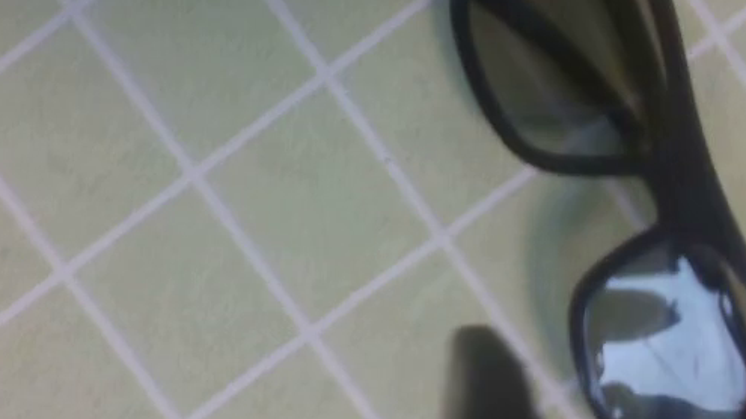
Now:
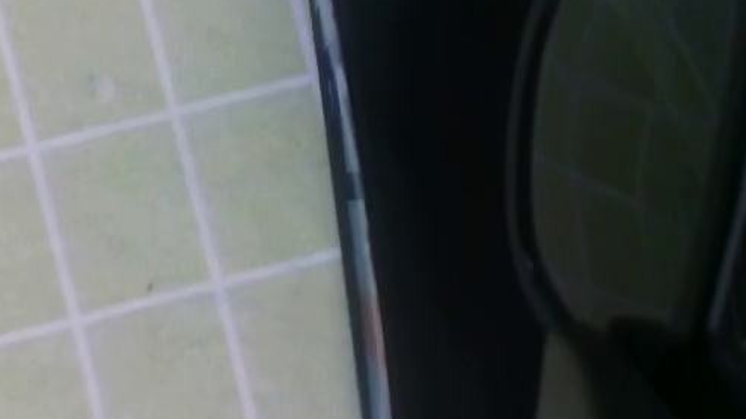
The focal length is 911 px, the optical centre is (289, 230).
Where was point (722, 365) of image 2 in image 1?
on the gripper
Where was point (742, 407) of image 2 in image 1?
on the gripper
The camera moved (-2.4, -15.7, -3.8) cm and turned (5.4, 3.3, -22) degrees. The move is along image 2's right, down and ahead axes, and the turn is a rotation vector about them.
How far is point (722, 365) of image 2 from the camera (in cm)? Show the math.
Match in image 1: it moves with the camera, so can't triangulate
Estimated depth ≈ 9.9 cm
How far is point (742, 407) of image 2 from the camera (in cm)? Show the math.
Match in image 1: it moves with the camera, so can't triangulate
Estimated depth ≈ 8.9 cm
